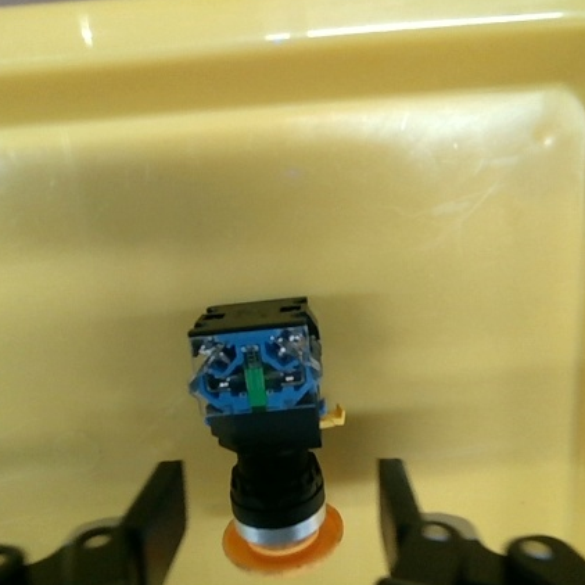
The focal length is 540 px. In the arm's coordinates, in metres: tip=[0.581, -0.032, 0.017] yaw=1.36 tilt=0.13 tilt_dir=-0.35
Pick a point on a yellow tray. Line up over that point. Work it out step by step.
Yellow tray: pixel (481, 160)
Spot straight below the gripper: (281, 490)
Gap right in the picture: about 0.061 m
Gap up in the picture: about 0.097 m
Picture right, in the arm's axes = (cos(yaw), sin(yaw)) = (cos(1.36), sin(1.36)) = (0.209, 0.978)
Picture up, in the arm's axes = (-sin(yaw), cos(yaw)) = (-0.978, 0.209)
Move = gap right * picture right + gap up * picture up = 0.061 * (0.209, 0.978) + 0.097 * (-0.978, 0.209) = (-0.082, 0.080) m
Goal = tip + move = (0.581, -0.032) + (-0.082, 0.080) = (0.499, 0.048) m
Length of the move = sqrt((-0.082)^2 + 0.080^2) = 0.115 m
Lined up already (within 0.02 m)? 0.115 >= 0.02, so no
